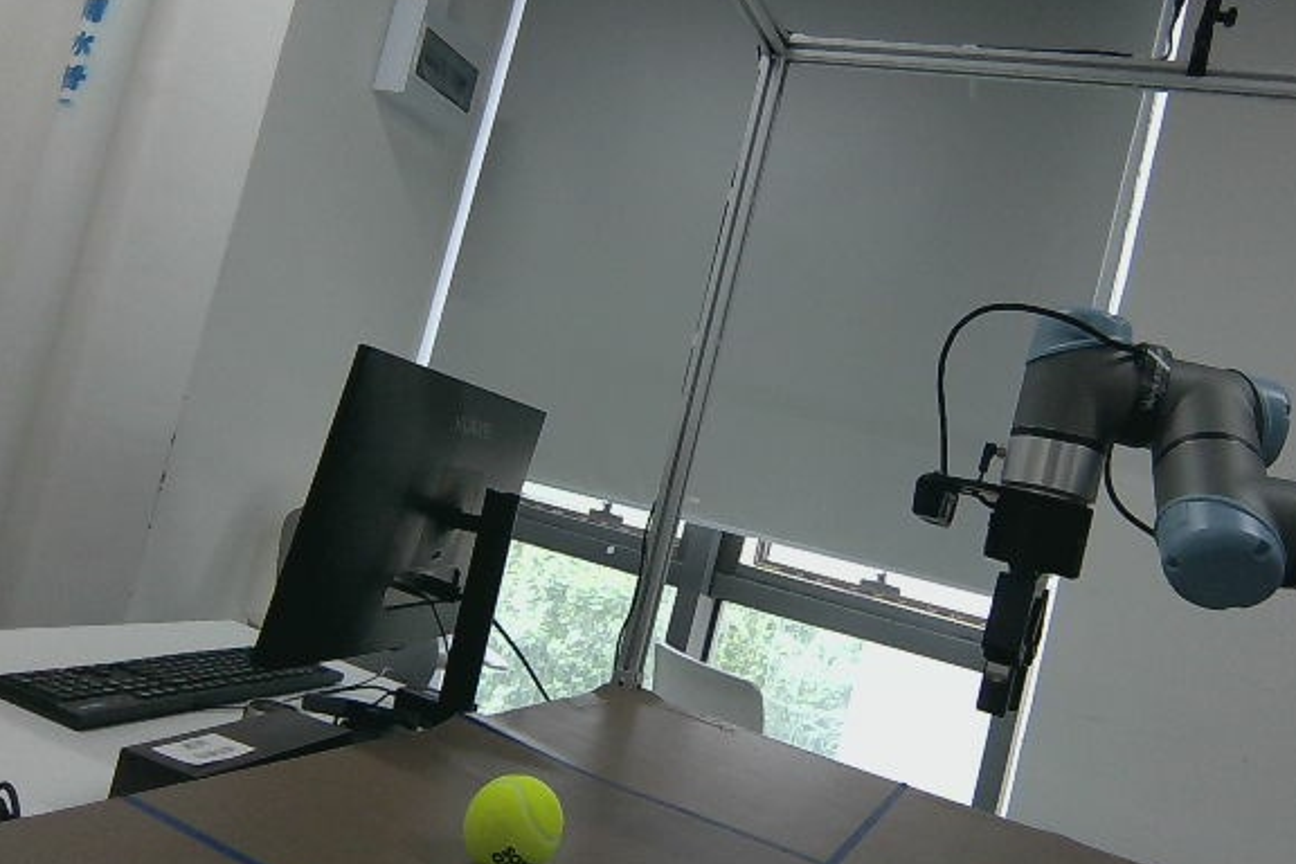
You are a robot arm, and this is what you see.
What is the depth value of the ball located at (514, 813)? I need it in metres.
0.713
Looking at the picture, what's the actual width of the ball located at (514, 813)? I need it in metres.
0.067
